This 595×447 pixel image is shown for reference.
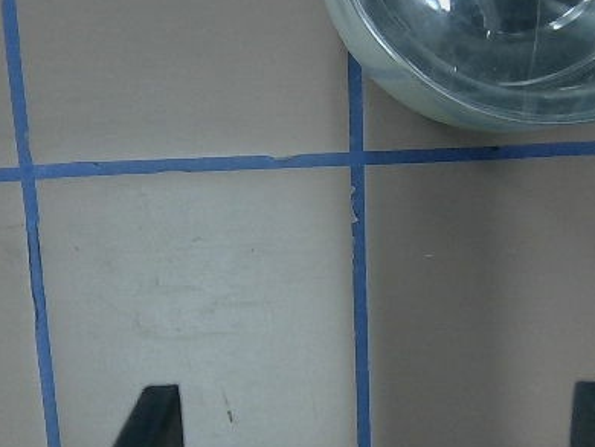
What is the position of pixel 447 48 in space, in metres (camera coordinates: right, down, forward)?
(0.093, -0.109, 0.441)

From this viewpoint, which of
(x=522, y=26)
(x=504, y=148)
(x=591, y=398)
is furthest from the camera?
(x=504, y=148)

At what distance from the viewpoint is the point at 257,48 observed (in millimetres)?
506

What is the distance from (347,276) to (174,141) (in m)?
0.160

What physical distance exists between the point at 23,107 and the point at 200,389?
0.244 m

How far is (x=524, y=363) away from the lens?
0.533m

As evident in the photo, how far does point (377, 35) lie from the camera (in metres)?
0.368

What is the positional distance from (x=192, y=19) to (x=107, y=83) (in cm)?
7.6

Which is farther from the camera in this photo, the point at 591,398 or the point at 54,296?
the point at 54,296

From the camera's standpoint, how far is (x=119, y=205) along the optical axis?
527mm

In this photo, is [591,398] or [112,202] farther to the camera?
[112,202]

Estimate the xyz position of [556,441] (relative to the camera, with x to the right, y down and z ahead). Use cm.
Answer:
(19.9, 16.8, 54.1)

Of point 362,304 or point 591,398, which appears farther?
point 362,304

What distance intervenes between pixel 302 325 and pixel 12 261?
0.721 ft

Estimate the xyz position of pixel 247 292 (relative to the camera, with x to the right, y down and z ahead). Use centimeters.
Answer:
(-3.7, 5.1, 53.3)

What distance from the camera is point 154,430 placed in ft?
0.409

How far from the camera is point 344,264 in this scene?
20.76 inches

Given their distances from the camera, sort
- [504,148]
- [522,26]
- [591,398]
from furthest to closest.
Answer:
[504,148] → [522,26] → [591,398]

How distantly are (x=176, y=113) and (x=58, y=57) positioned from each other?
91 millimetres

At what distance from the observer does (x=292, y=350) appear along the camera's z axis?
0.539m

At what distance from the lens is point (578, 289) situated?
52.2 centimetres

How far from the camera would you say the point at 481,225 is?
51.8 centimetres

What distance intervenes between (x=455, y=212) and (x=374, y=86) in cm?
10.9
